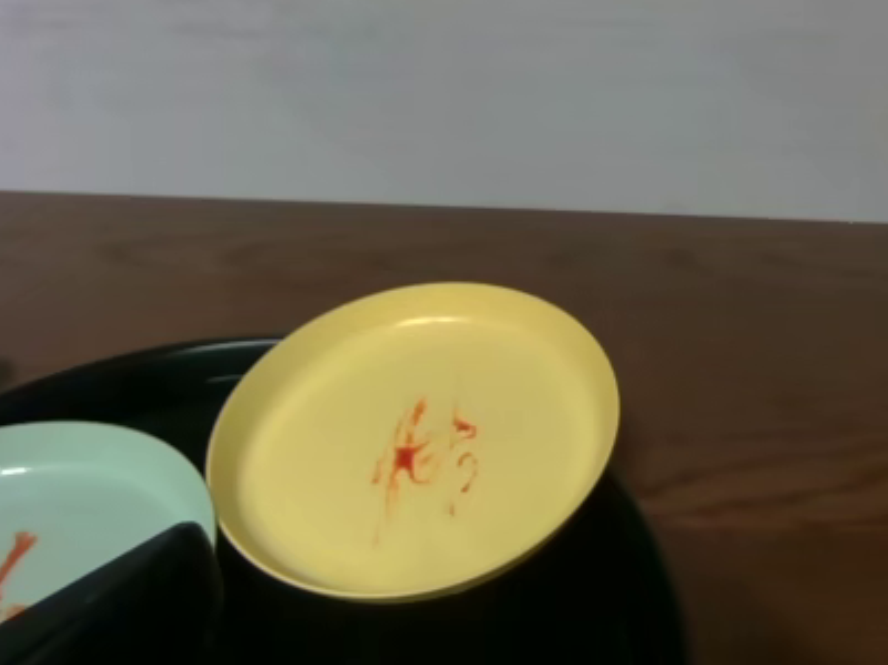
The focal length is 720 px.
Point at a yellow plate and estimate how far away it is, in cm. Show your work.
Pixel: (415, 431)
Endpoints: (213, 500), (613, 385)
Size in the image = √((613 − 213)² + (500 − 385)²) = 416 px
True size ≈ 17.4 cm
Distance = focal length × true size ÷ size in the image = 720 × 17.4 ÷ 416 = 30.1 cm
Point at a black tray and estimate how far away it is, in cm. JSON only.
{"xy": [559, 635], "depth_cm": 26.2}
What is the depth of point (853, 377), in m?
0.416
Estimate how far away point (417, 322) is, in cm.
38.1
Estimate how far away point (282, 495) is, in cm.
30.5
